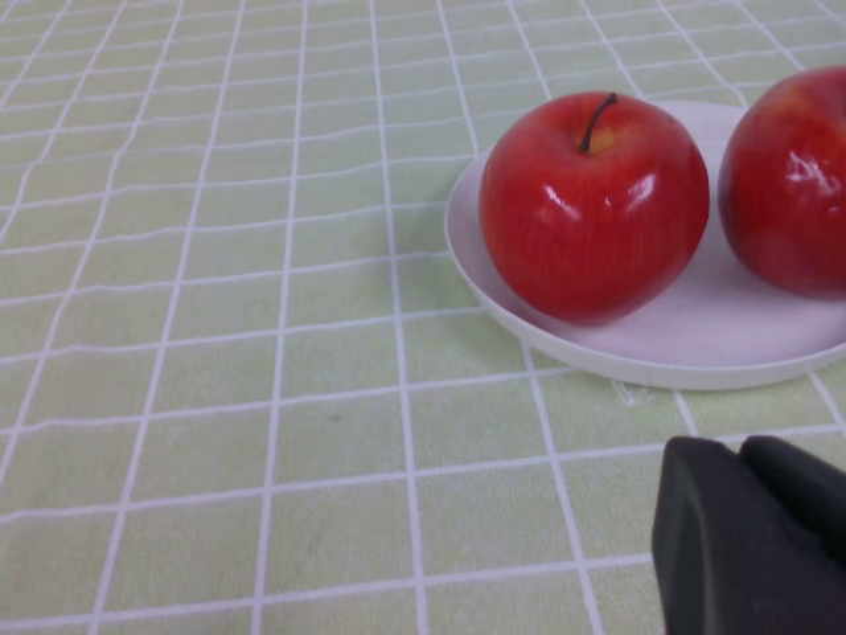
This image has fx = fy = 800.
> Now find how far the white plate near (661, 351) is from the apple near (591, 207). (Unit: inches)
Roughly 2.7 inches.
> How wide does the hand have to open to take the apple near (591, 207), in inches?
Roughly 3.2 inches.
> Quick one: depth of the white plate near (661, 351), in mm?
Roughly 297 millimetres.
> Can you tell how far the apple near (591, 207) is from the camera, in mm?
Roughly 262 millimetres.
